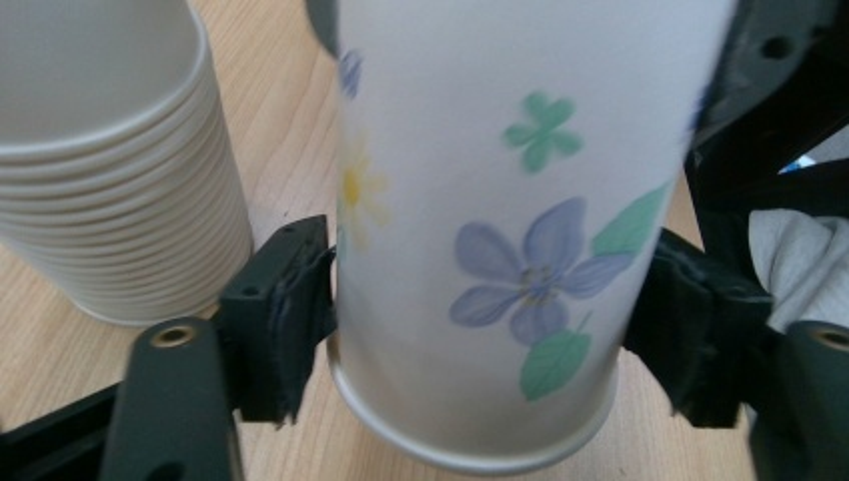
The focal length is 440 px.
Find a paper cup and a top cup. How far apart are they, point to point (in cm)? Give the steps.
Paper cup: pixel (519, 103), depth ≈ 5.2 cm
Top cup: pixel (95, 77), depth ≈ 8.6 cm
Gap across the image ≈ 7.9 cm
Depth gap = 8.6 - 5.2 = 3.4 cm
Straight-line distance = √(gap across the image² + depth gap²) = √(7.9² + 3.4²) = 8.6 cm
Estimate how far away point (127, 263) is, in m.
0.13
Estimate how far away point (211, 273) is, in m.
0.16
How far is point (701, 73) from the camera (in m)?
0.06
